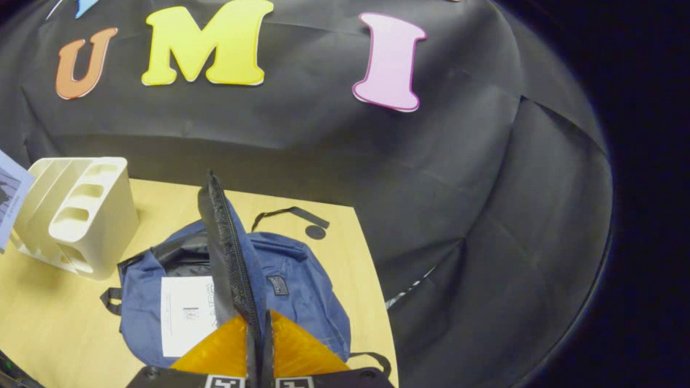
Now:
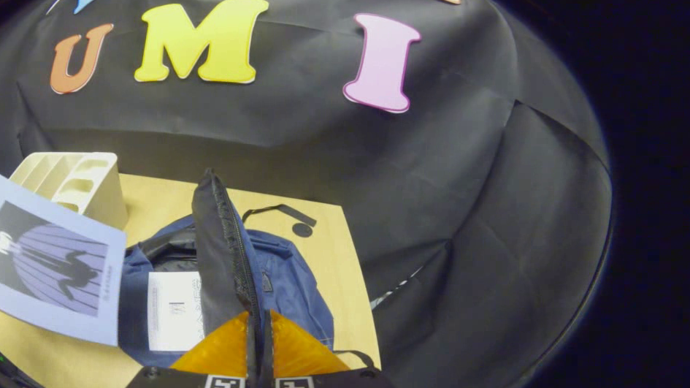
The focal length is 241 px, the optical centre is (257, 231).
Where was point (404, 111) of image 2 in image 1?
[414, 110]
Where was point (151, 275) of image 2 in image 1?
[164, 280]
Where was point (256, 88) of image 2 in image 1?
[265, 90]
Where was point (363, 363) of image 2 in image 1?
[377, 364]
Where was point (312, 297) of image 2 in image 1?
[328, 299]
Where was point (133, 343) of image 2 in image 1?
[146, 348]
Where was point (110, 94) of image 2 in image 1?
[117, 99]
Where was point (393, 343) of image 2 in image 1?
[408, 343]
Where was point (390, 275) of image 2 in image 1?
[404, 276]
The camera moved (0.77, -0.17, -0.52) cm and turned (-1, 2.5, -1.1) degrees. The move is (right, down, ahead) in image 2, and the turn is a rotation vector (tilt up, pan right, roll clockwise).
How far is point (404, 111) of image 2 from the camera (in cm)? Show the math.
Match in image 1: (414, 110)
Lens distortion: too large to triangulate
Depth ≈ 42.0 cm
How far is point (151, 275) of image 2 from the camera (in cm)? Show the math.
Match in image 1: (164, 280)
Lens distortion: too large to triangulate
Depth ≈ 42.2 cm
